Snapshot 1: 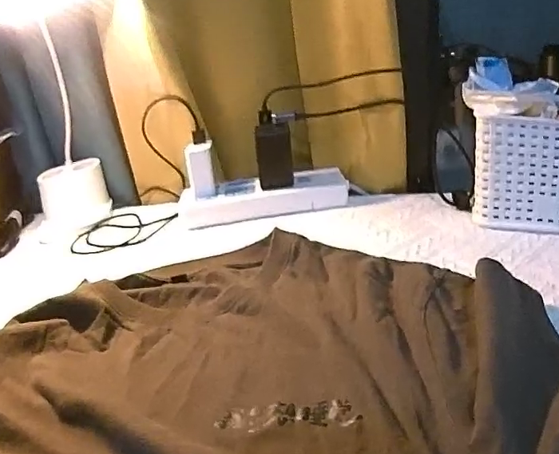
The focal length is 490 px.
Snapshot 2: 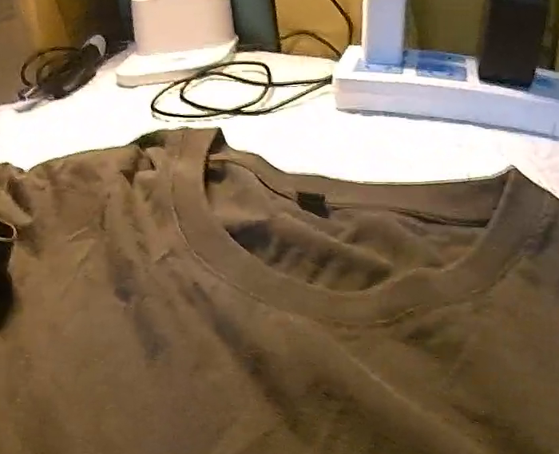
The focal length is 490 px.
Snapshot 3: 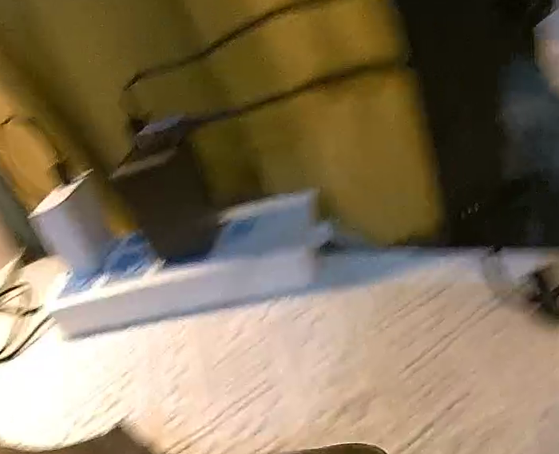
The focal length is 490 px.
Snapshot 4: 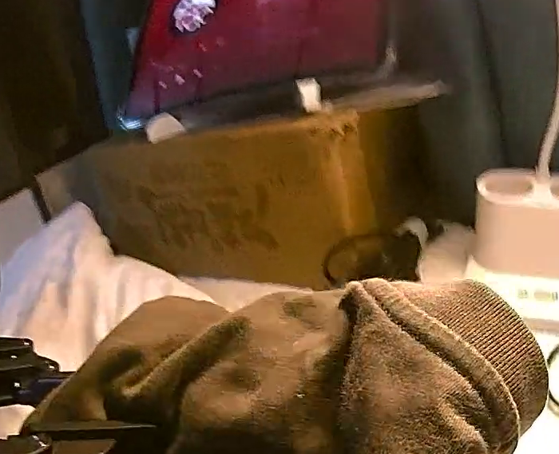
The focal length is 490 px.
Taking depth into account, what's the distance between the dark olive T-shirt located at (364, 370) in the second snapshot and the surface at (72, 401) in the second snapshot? 108 mm
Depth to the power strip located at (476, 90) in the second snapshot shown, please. 293 mm
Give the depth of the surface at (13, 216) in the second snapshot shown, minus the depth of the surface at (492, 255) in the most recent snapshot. -79 mm
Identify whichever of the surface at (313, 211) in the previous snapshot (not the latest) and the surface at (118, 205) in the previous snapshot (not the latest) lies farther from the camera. The surface at (118, 205) in the previous snapshot (not the latest)
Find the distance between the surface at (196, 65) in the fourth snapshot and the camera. 397 mm
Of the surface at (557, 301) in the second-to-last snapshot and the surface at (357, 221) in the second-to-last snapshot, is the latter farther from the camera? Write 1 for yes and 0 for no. 1
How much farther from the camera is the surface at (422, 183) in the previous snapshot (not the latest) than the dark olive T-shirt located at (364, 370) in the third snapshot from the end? 87 mm
